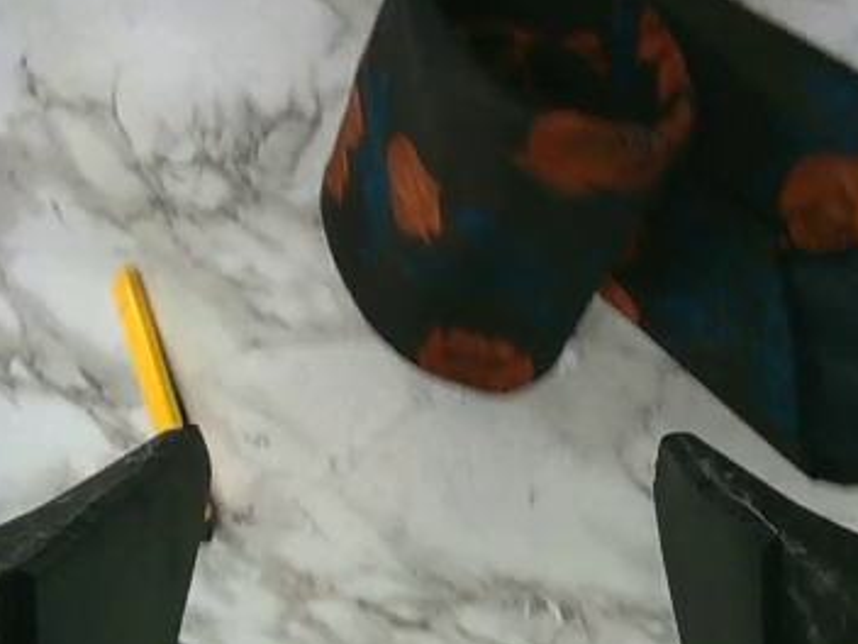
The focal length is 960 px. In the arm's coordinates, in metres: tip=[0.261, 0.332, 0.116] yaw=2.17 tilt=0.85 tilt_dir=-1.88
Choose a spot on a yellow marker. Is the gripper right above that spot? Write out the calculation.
Yellow marker: pixel (132, 303)
Spot straight below the gripper: (672, 336)
Offset right in the image: about -0.203 m
Offset up in the image: about -0.012 m, after correcting for the viewing angle (in raw pixels, the point is above the landing spot)
Image right, in the arm's axes = (cos(yaw), sin(yaw)) = (cos(2.17), sin(2.17)) = (-0.564, 0.826)
Image up, in the arm's axes = (-sin(yaw), cos(yaw)) = (-0.826, -0.564)
Move = offset right * image right + offset up * image up = -0.203 * (-0.564, 0.826) + (-0.012) * (-0.826, -0.564) = (0.124, -0.161) m
New position = tip + move = (0.261, 0.332) + (0.124, -0.161) = (0.385, 0.171) m
Distance to move = sqrt(0.124^2 + (-0.161)^2) = 0.203 m
Lined up (within 0.02 m)? 0.203 >= 0.02, so no
